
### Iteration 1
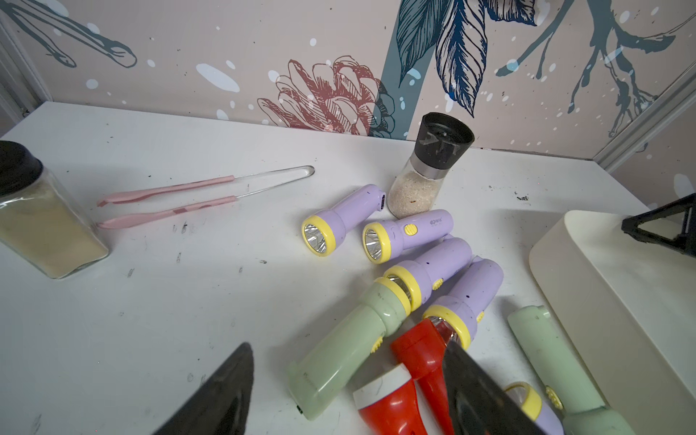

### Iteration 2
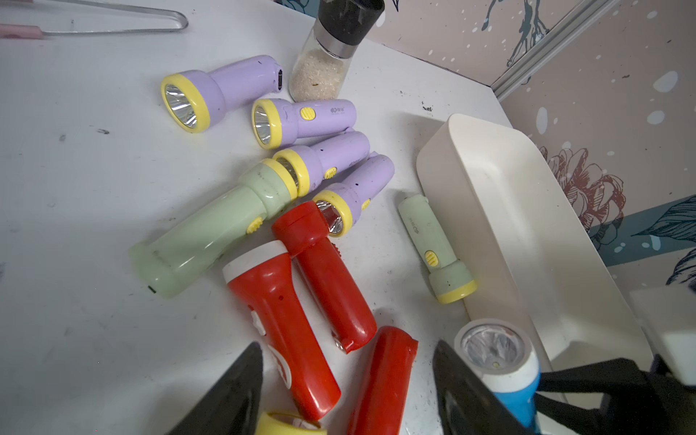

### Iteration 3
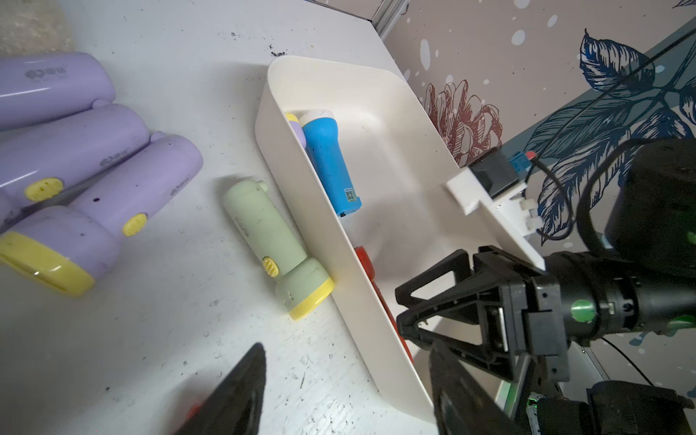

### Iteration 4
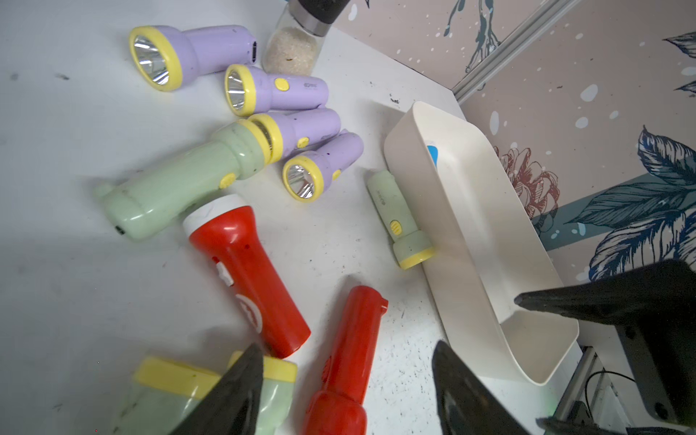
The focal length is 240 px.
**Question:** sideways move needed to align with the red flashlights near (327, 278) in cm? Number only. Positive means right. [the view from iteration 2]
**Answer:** -1.6

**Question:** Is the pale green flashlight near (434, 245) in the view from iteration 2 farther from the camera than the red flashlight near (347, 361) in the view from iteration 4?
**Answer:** Yes.

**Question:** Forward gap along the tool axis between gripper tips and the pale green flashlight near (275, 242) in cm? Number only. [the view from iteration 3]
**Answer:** 11.2

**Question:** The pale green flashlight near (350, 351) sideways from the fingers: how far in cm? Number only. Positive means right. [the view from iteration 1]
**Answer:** 0.3

